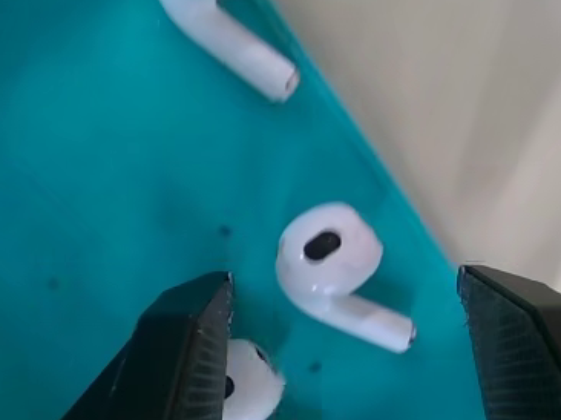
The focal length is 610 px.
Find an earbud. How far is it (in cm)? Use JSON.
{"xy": [330, 252], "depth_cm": 11.1}
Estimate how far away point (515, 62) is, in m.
0.139
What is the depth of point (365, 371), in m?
0.131
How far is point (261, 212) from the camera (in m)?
0.121
